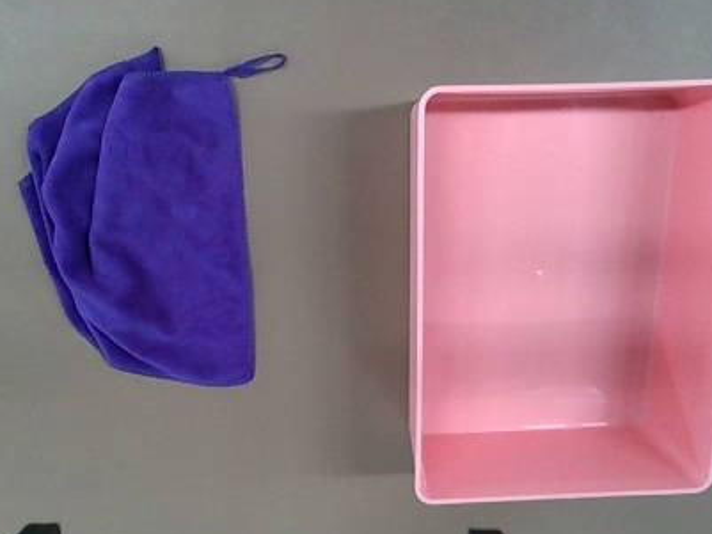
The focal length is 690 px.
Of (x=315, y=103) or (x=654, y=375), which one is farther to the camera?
(x=654, y=375)

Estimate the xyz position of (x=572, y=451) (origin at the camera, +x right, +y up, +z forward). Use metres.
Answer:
(0.191, -0.164, 0.612)

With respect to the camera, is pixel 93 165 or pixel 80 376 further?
pixel 80 376

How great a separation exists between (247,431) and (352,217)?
223 millimetres

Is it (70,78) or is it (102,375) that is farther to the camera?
(102,375)

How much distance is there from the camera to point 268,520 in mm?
656

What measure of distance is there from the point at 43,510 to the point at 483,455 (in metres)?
0.421

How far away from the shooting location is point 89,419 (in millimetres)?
618

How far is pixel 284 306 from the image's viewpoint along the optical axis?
605 millimetres

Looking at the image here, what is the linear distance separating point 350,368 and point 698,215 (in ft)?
1.025

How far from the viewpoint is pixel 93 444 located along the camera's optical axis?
2.048 ft

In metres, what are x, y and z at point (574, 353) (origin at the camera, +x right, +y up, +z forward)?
(0.196, -0.079, 0.629)

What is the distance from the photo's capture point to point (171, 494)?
0.642 m

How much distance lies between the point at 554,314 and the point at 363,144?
22.7 centimetres

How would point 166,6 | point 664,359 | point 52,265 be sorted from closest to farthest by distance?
point 166,6
point 52,265
point 664,359

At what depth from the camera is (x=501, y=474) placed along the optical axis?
1.898 feet

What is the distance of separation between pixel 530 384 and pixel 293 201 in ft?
0.889

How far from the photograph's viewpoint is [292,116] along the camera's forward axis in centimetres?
56.6

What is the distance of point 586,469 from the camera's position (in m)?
0.585

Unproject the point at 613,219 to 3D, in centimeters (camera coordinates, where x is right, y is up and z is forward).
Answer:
(21.9, 4.1, 60.1)

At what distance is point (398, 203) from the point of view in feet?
1.930

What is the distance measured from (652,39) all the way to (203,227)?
1.303 feet

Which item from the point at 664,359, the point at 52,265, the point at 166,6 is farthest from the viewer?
the point at 664,359
